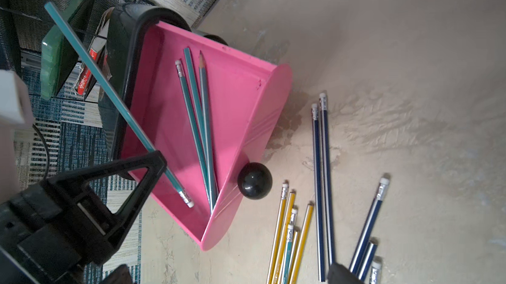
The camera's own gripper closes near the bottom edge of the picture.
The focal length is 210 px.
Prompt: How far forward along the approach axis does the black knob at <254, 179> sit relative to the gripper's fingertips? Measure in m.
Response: Something like 0.087 m.

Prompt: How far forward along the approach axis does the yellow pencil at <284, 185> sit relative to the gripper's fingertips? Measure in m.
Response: Something like 0.168 m.

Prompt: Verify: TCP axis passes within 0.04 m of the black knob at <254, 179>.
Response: yes

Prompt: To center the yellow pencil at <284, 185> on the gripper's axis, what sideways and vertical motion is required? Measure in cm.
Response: Move 7.1 cm right and 6.0 cm down.

